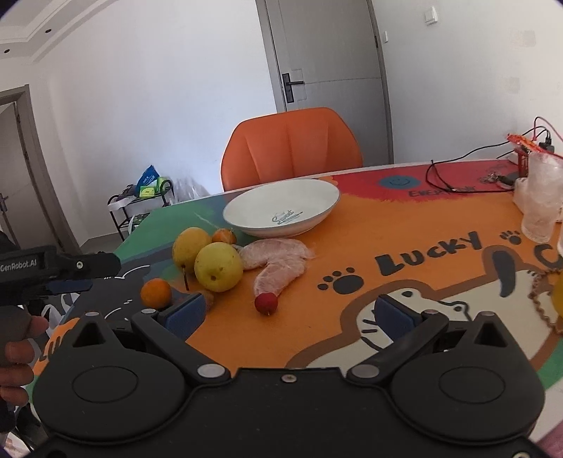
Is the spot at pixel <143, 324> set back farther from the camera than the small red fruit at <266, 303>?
no
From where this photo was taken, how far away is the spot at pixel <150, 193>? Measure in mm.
Approximately 1894 mm.
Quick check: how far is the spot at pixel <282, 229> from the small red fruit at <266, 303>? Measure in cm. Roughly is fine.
Straight line: 13 cm.
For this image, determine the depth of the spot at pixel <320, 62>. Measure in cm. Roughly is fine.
Close to 166 cm.
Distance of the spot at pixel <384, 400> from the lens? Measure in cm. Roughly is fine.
Roughly 5 cm.
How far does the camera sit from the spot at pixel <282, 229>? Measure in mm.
Around 372 mm.
